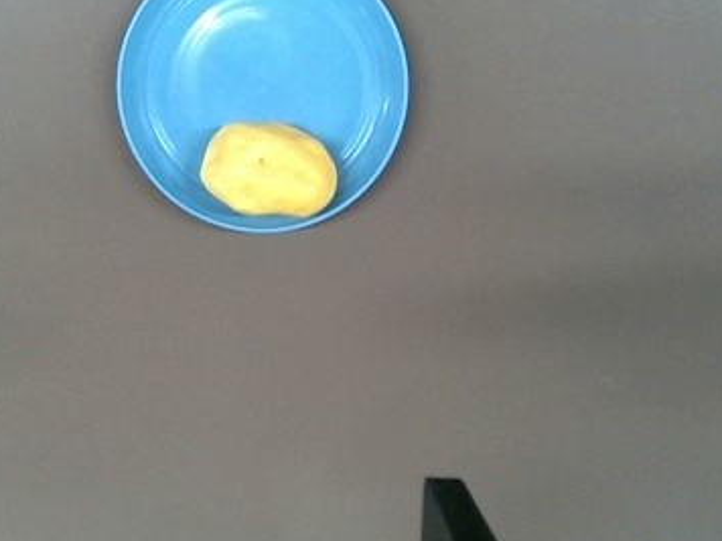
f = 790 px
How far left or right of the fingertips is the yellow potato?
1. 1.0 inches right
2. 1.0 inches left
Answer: 1.
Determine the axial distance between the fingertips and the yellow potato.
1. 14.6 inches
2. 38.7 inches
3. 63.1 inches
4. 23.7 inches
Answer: 1.
